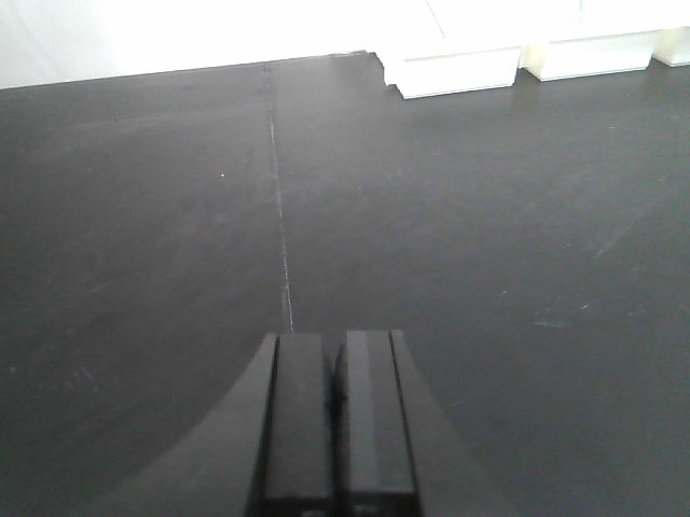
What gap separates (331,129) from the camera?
0.559 metres

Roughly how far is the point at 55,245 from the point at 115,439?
208 millimetres

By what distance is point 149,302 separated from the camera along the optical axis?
14.00 inches

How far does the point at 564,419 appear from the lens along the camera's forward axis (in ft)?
0.859

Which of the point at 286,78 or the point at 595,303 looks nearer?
the point at 595,303

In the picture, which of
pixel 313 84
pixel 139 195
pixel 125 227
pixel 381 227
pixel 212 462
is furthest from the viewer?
pixel 313 84

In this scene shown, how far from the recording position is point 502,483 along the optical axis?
235 millimetres

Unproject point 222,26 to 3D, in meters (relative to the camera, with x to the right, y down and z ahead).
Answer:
(-0.153, -0.289, 0.743)

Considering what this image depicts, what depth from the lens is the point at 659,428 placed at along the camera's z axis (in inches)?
9.99

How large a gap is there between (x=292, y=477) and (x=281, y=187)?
401 mm

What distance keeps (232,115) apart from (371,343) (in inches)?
21.39

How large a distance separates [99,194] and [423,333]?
0.326 metres

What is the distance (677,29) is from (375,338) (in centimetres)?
66.7

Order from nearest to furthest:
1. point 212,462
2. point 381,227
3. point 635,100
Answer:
point 212,462, point 381,227, point 635,100

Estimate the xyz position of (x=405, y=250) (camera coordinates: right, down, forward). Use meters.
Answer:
(0.053, 0.012, 0.381)

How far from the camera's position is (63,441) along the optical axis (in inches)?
10.69

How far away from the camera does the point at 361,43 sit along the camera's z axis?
0.771m

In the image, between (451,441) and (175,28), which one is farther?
(175,28)

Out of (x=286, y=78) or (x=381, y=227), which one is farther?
(x=286, y=78)

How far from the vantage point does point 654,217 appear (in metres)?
0.390

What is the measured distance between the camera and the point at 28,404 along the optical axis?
291 mm

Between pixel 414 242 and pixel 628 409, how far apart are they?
0.171 meters

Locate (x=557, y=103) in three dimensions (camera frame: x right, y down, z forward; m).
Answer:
(0.237, -0.138, 0.565)
